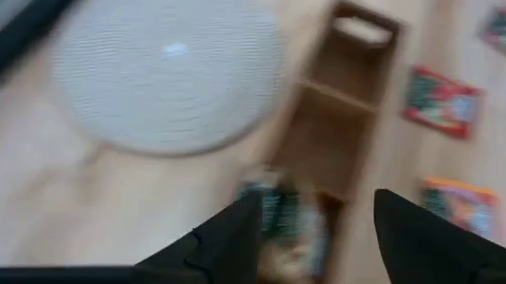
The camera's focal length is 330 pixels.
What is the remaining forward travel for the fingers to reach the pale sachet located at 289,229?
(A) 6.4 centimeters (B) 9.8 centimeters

(A)

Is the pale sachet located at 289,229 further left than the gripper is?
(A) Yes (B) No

(A)

